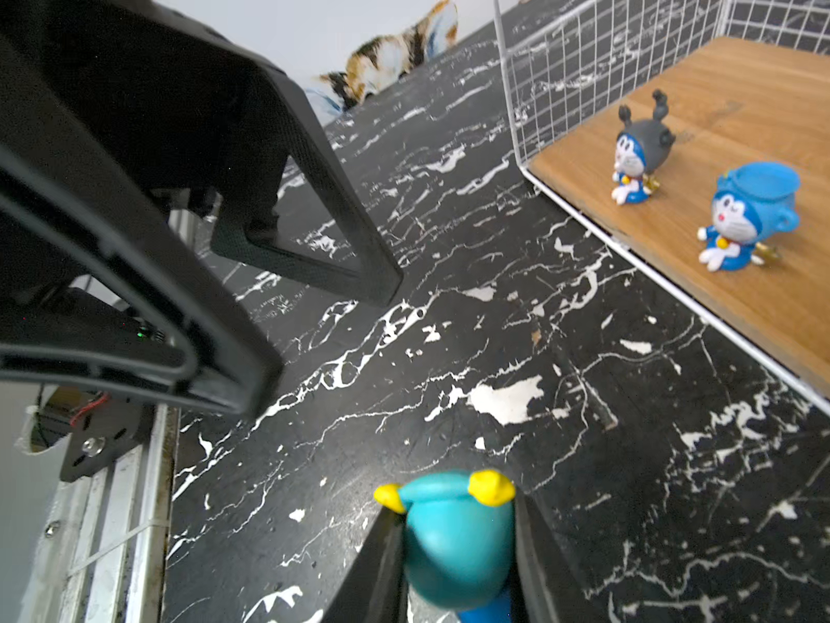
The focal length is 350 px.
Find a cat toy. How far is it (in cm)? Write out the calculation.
Location: (644, 141)
Endpoints: (616, 145), (669, 149)
Apparent span = √((669 − 616)² + (149 − 145)²) = 53 px
Real span ≈ 2.8 cm
Depth = focal length × real span / apparent span = 350 × 2.8 / 53 = 18.5 cm
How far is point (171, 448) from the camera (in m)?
0.255
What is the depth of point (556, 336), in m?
0.203
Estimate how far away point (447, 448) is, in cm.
18.8
